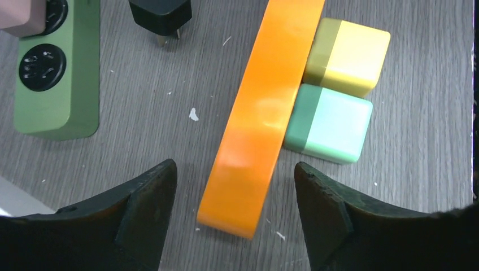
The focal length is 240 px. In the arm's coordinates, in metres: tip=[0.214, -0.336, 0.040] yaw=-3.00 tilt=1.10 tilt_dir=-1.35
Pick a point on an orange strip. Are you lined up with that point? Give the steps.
Orange strip: at (250, 146)
Going straight down, the gripper lands at: (235, 166)
Offset right in the image ≈ 0.012 m
Offset up in the image ≈ 0.007 m
Image right, in the arm's axes = (cos(yaw), sin(yaw)) = (cos(-3.00), sin(-3.00)) = (-0.990, -0.141)
Image up, in the arm's axes = (-sin(yaw), cos(yaw)) = (0.141, -0.990)
Move = offset right · image right + offset up · image up = 0.012 · (-0.990, -0.141) + 0.007 · (0.141, -0.990) = (-0.011, -0.009) m
Target = tip + move = (0.214, -0.336) + (-0.011, -0.009) = (0.203, -0.345) m
Distance to move = √((-0.011)² + (-0.009)²) = 0.014 m
Lined up (within 0.02 m)? 0.014 < 0.02, so yes
